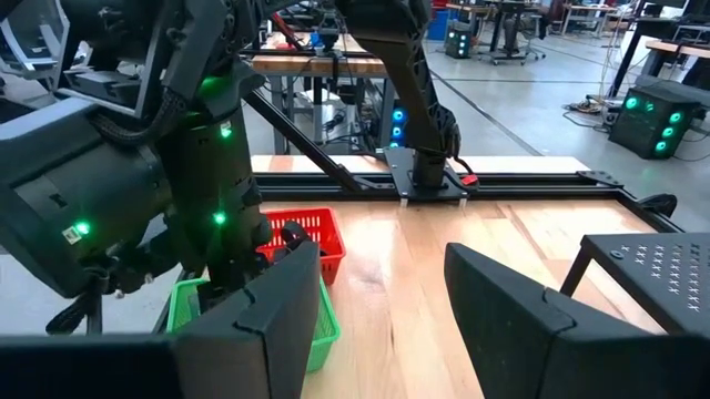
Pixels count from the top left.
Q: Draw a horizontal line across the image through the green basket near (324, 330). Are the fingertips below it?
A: No.
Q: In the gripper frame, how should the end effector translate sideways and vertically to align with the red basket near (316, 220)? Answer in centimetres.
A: 6.3 centimetres left and 15.5 centimetres down.
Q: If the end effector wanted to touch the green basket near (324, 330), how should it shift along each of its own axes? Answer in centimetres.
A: 3.8 centimetres left, 18.4 centimetres down and 18.0 centimetres forward.
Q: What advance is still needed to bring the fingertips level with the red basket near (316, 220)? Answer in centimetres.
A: 37.5 centimetres.
